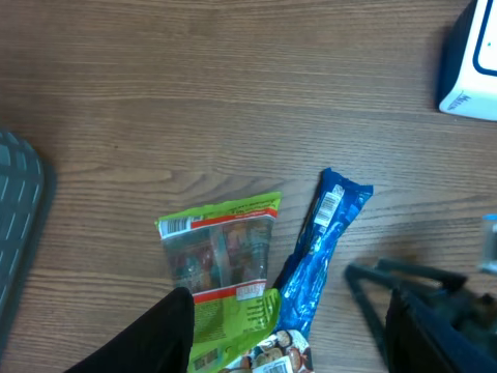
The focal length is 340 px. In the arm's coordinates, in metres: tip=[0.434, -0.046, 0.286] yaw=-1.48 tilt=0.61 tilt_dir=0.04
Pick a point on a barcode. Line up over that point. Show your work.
Barcode: at (330, 200)
Spot straight below the gripper: (273, 254)
Offset right in the image ≈ 0.060 m
Offset up in the image ≈ 0.059 m
Image right, in the arm's axes = (cos(yaw), sin(yaw)) = (cos(-1.48), sin(-1.48)) = (0.091, -0.996)
Image up, in the arm's axes = (-sin(yaw), cos(yaw)) = (0.996, 0.091)
Move = offset right × image right + offset up × image up = 0.060 × (0.091, -0.996) + 0.059 × (0.996, 0.091) = (0.064, -0.054) m
Goal = tip + move = (0.434, -0.046) + (0.064, -0.054) = (0.498, -0.100) m
Length of the move = √(0.064² + (-0.054)²) = 0.084 m
Lined up already (within 0.02 m)? 0.084 ≥ 0.02, so no
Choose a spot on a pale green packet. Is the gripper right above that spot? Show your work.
Pale green packet: at (215, 234)
Spot straight below the gripper: (273, 254)
Offset right in the image ≈ -0.061 m
Offset up in the image ≈ 0.023 m
Image right, in the arm's axes = (cos(yaw), sin(yaw)) = (cos(-1.48), sin(-1.48)) = (0.091, -0.996)
Image up, in the arm's axes = (-sin(yaw), cos(yaw)) = (0.996, 0.091)
Move = offset right × image right + offset up × image up = -0.061 × (0.091, -0.996) + 0.023 × (0.996, 0.091) = (0.017, 0.063) m
Goal = tip + move = (0.434, -0.046) + (0.017, 0.063) = (0.451, 0.017) m
Length of the move = √(0.017² + 0.063²) = 0.065 m
Lined up (within 0.02 m)? 0.065 ≥ 0.02, so no
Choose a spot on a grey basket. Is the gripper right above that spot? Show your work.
Grey basket: at (1, 174)
Spot straight below the gripper: (273, 254)
Offset right in the image ≈ -0.243 m
Offset up in the image ≈ 0.073 m
Image right, in the arm's axes = (cos(yaw), sin(yaw)) = (cos(-1.48), sin(-1.48)) = (0.091, -0.996)
Image up, in the arm's axes = (-sin(yaw), cos(yaw)) = (0.996, 0.091)
Move = offset right × image right + offset up × image up = -0.243 × (0.091, -0.996) + 0.073 × (0.996, 0.091) = (0.051, 0.249) m
Goal = tip + move = (0.434, -0.046) + (0.051, 0.249) = (0.485, 0.203) m
Length of the move = √(0.051² + 0.249²) = 0.254 m
Lined up (within 0.02 m)? 0.254 ≥ 0.02, so no
